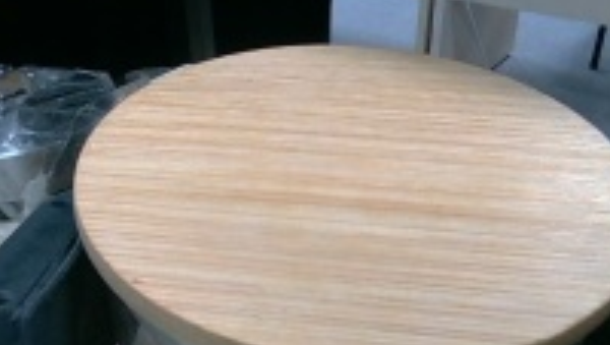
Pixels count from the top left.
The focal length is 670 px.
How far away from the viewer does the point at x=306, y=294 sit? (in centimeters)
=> 6.1 centimeters
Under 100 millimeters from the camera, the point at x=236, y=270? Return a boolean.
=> true
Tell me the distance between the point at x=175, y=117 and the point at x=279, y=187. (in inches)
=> 0.8 inches
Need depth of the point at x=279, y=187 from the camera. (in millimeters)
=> 75 millimeters
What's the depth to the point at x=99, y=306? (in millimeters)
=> 82 millimeters
